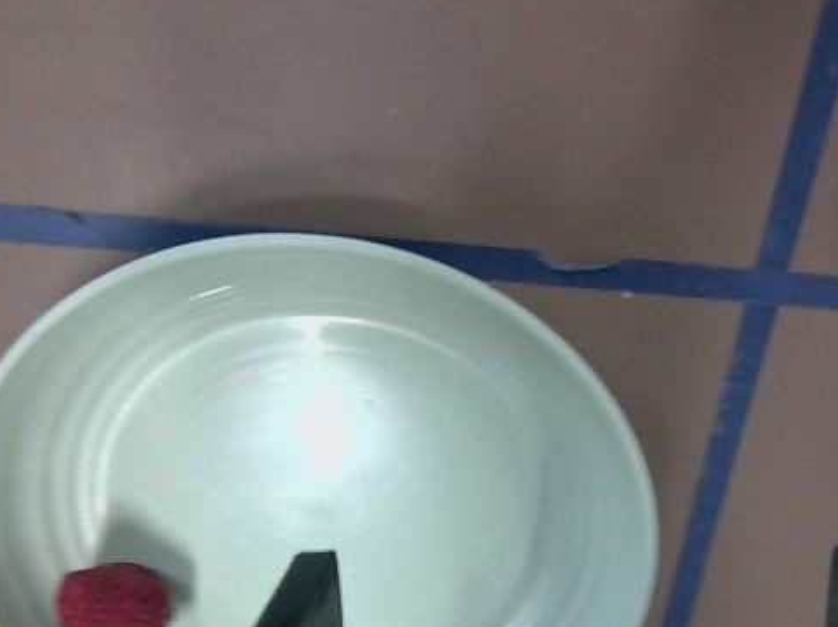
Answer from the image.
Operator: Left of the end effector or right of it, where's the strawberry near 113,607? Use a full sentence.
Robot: To grasp the strawberry near 113,607, the jaws have to slide left.
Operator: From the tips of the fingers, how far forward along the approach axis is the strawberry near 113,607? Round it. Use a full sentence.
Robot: Ignoring sideways offset, the strawberry near 113,607 is ahead of the fingertips along the gripper's pointing direction by 6 centimeters.
